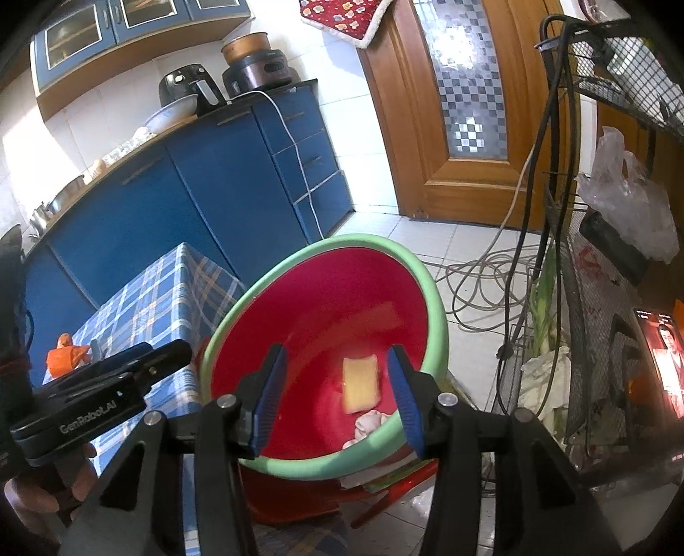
distance from point (177, 331) to point (543, 397) (cm) = 47.0
distance from point (355, 330) to point (343, 296) (cm) = 7.6
distance from point (550, 314) to point (304, 300) (cm) = 42.1
